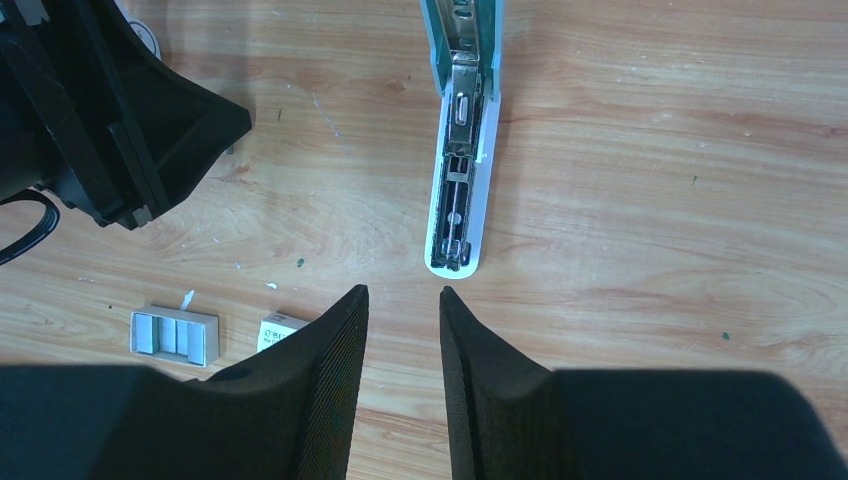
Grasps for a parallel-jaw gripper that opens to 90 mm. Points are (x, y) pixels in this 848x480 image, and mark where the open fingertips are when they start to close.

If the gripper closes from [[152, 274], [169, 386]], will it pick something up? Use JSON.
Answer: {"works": true}

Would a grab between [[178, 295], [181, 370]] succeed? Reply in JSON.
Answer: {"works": true}

